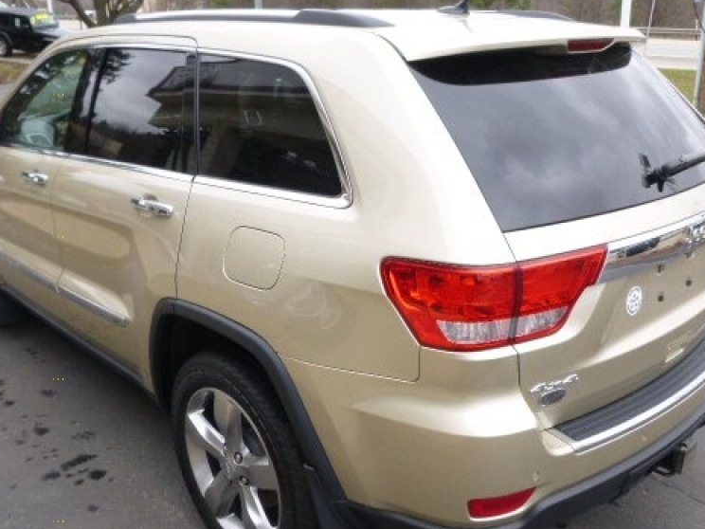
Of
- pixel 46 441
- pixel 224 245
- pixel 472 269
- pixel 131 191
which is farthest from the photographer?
pixel 46 441

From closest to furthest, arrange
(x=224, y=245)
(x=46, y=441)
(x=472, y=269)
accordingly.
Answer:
(x=472, y=269), (x=224, y=245), (x=46, y=441)

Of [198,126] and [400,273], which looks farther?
[198,126]

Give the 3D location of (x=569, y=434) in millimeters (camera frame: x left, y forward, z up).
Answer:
(-578, 2053, -452)

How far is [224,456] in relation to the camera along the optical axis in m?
2.58

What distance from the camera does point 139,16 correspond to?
3.28m

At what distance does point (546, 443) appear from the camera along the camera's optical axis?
198cm

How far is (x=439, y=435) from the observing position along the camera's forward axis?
191cm

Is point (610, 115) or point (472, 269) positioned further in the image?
point (610, 115)

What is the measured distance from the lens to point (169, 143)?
279 cm

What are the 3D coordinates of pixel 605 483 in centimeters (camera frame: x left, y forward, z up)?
(-70, 214, -61)

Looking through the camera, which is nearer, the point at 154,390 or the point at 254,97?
the point at 254,97

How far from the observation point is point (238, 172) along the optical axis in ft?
8.10

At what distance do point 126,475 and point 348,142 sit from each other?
1878 millimetres

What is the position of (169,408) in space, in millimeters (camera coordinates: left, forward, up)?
(707, 2966, -553)

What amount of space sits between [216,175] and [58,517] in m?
1.48

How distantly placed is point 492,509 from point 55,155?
2484 mm

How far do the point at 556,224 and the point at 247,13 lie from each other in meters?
1.36

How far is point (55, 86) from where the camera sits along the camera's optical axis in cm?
364

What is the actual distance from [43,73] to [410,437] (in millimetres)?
2813

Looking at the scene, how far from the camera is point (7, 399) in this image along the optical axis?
12.6ft

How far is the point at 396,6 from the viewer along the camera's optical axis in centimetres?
5094

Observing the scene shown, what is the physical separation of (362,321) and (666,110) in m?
1.40
